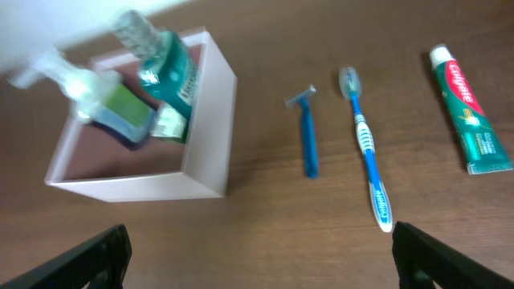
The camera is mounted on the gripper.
Operator: Scanning the photo bottom row first and moving up, which gets encountered earlier, the toothpaste tube or the handle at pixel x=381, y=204?
Robot: the handle
Operator: Someone directly behind the camera, looking where it looks, wants to face the handle. Should they turn right or left?
Robot: right
Operator: If a box is put right beside the toothpaste tube on its right-hand side in the picture, is it horizontally closer to the handle than the toothpaste tube is?
Robot: no
Operator: Which side edge of the image, right or left, would the toothpaste tube reach first if pushed sideways along the shortest route out?
Robot: right
